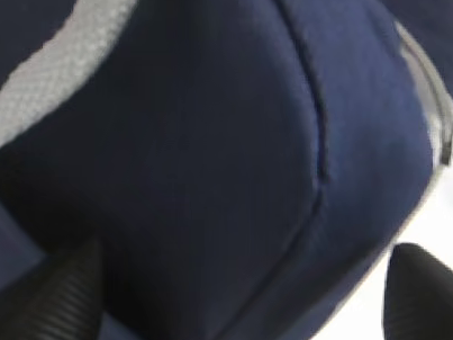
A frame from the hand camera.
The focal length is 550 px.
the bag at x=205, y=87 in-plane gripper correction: 0.8 cm to the left, then 4.7 cm up
